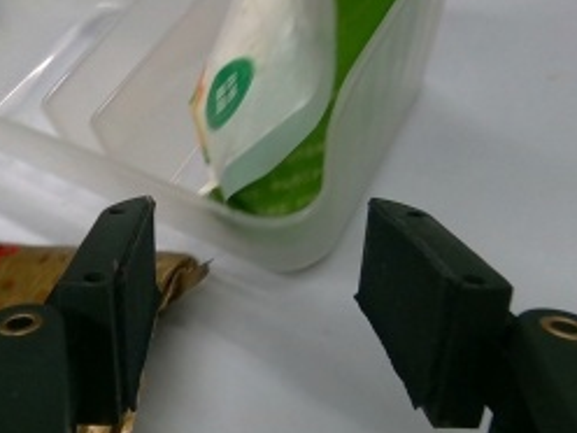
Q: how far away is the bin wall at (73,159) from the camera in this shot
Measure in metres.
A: About 0.200 metres.
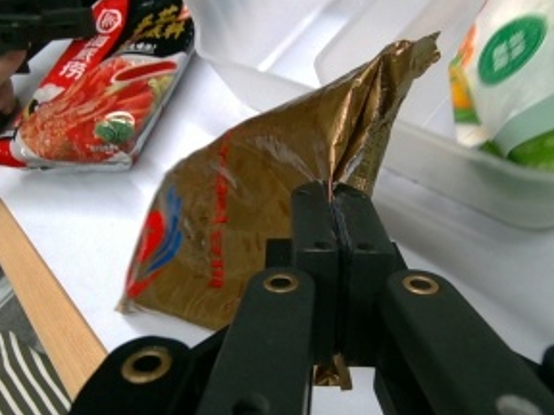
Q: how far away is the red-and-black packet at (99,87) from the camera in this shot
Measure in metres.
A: About 0.310 metres.
